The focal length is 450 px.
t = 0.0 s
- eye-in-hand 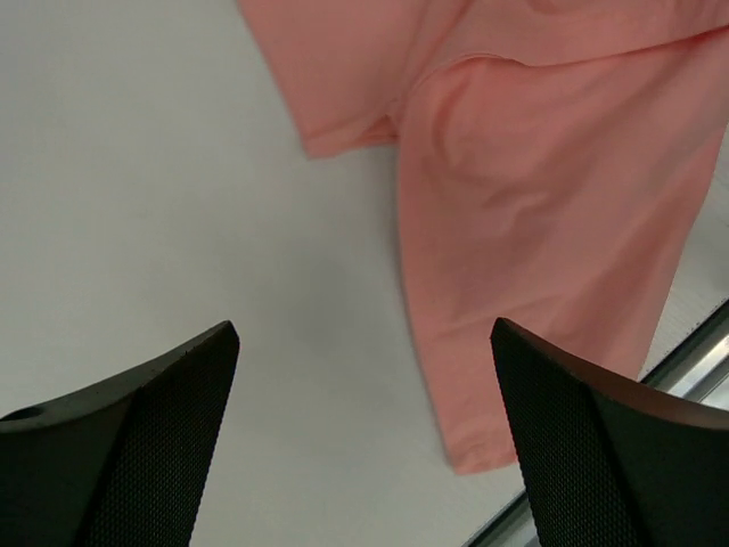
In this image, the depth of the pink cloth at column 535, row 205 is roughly 11.3 inches.
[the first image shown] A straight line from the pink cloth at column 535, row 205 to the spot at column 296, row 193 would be 6.3 inches long.
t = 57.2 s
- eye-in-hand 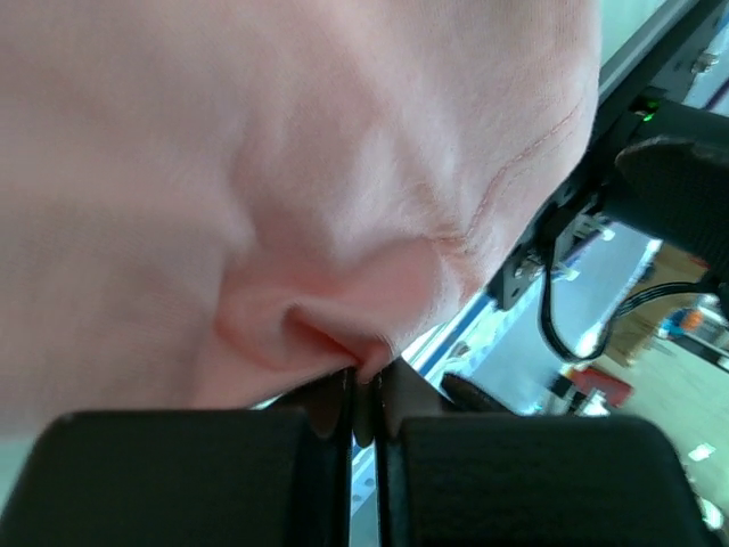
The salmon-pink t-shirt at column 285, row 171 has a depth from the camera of 3.5 inches.
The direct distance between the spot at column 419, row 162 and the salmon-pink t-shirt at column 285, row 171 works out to 1.4 inches.
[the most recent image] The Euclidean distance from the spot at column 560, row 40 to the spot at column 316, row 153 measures 2.8 inches.
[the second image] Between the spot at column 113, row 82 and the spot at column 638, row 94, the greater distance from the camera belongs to the spot at column 638, row 94.
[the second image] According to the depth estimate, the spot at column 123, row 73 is 2.5 inches from the camera.
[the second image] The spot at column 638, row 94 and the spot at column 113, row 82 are 9.2 inches apart.
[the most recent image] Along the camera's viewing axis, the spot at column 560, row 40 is 4.4 inches out.
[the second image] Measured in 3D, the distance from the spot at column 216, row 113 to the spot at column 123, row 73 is 0.6 inches.
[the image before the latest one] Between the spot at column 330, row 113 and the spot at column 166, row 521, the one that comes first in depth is the spot at column 166, row 521.
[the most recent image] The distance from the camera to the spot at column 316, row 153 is 3.5 inches.
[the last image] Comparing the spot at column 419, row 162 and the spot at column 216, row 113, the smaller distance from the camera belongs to the spot at column 216, row 113.
